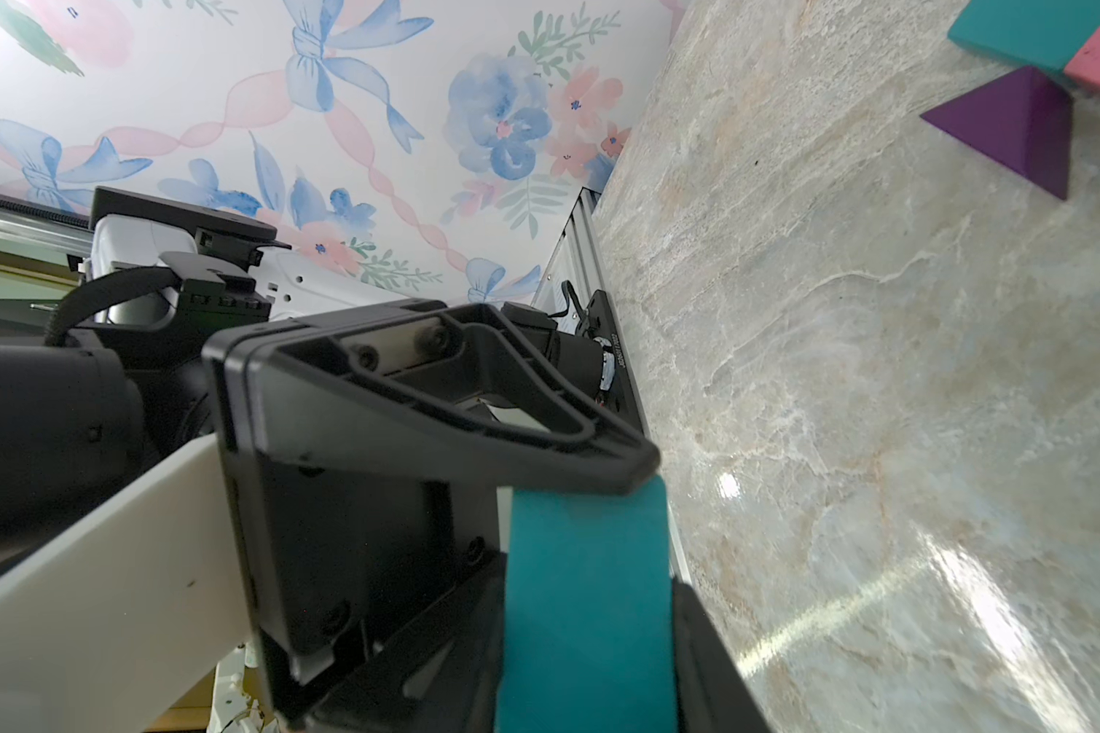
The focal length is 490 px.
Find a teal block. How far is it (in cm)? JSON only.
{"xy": [588, 694], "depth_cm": 7.7}
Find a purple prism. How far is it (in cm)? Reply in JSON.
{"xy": [1011, 119], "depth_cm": 18.1}
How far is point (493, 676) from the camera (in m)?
0.075
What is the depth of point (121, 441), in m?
0.147
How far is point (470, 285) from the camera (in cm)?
78.5
